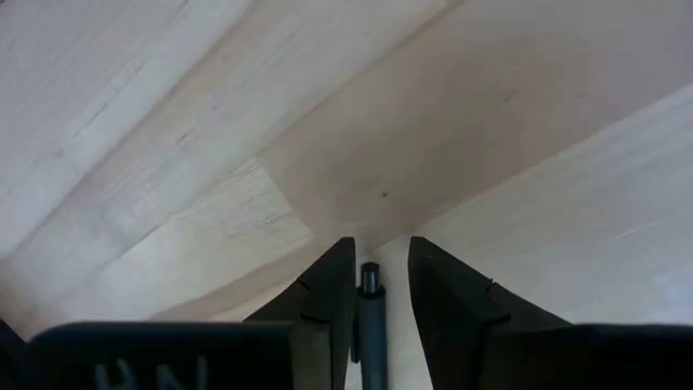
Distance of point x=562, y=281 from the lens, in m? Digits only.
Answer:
0.107
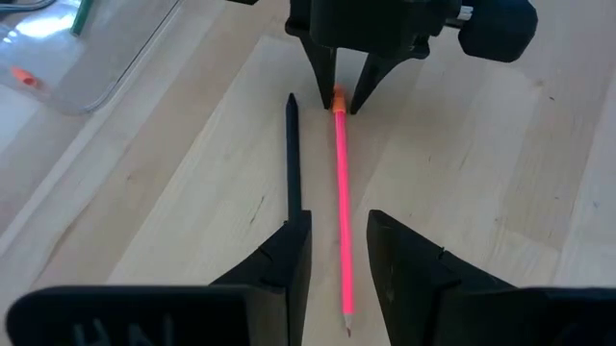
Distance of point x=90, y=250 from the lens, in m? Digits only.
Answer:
0.229
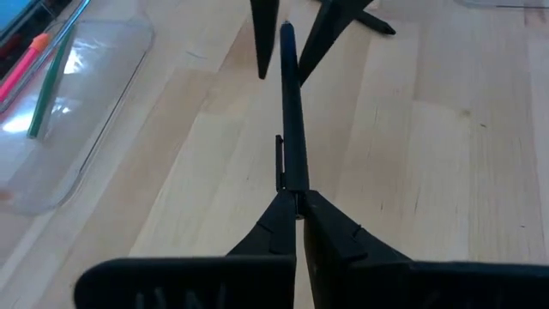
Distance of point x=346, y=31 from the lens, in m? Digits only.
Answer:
0.291
